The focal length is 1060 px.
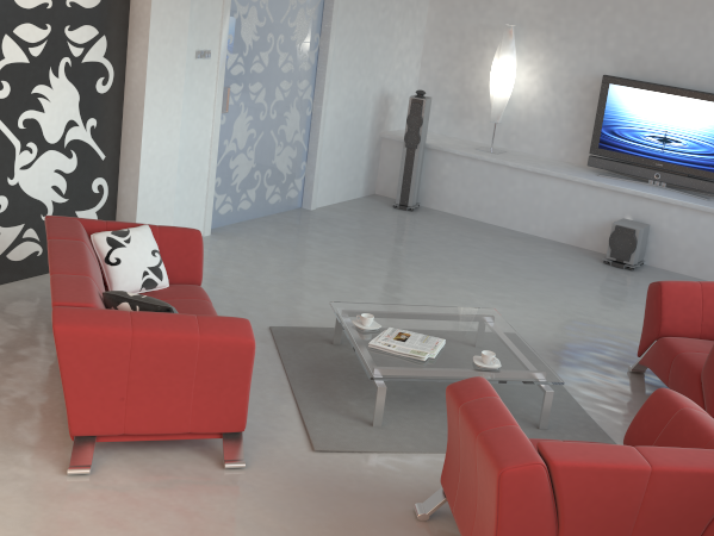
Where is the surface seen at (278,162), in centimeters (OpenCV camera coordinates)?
(-71, -95, 949)

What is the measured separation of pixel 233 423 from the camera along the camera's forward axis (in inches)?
201

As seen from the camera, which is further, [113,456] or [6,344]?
[6,344]

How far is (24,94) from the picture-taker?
678 centimetres

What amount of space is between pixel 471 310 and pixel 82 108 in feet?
9.79

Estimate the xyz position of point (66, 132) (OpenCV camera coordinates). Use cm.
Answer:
(-198, -92, 716)

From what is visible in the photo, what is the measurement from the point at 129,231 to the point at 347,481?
6.69ft

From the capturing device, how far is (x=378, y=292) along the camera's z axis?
7.84 m

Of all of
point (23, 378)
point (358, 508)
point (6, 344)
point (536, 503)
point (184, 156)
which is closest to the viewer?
point (536, 503)

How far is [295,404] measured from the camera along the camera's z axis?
5.82 m

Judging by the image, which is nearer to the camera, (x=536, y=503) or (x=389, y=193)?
(x=536, y=503)

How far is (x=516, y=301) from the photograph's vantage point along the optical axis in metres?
8.01

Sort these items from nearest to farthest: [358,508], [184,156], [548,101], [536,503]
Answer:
[536,503] < [358,508] < [184,156] < [548,101]

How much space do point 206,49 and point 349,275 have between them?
2.07 meters

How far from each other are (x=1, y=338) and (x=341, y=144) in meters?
4.65

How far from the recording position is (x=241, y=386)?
16.6ft

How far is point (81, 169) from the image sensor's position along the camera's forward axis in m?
7.37

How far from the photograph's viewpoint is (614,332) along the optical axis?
760 centimetres

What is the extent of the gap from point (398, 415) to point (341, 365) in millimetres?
698

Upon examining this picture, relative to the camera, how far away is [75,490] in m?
4.71

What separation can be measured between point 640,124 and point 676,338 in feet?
12.2

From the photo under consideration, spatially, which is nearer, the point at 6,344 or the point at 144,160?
the point at 6,344

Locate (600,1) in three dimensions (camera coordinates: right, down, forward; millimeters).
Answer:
(2302, -2520, 9864)
